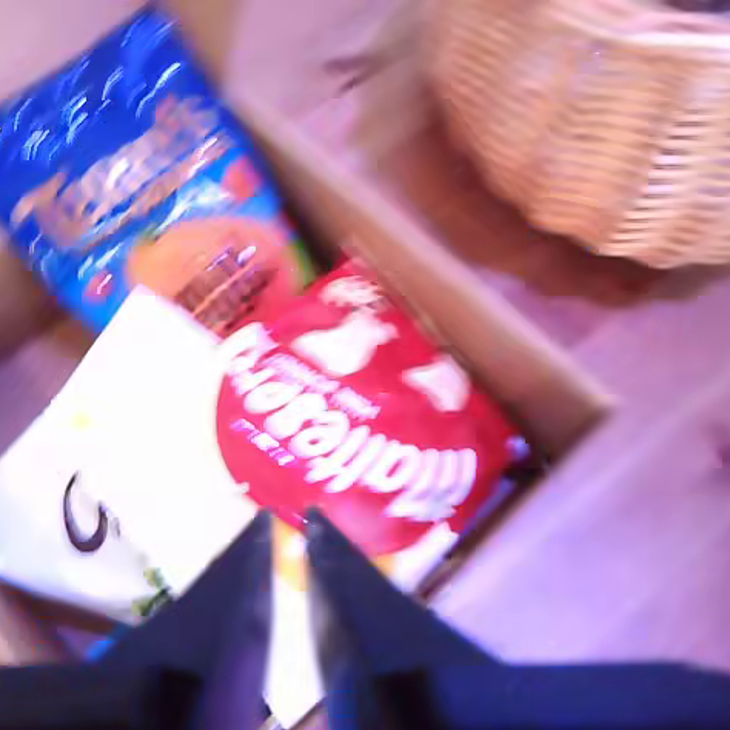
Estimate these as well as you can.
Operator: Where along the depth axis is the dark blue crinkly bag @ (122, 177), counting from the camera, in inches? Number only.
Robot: 10.7
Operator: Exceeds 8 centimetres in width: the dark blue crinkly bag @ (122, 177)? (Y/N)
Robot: Y
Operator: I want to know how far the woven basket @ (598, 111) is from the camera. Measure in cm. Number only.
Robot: 25.3
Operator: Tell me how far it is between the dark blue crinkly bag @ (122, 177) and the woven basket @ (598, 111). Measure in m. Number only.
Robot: 0.178
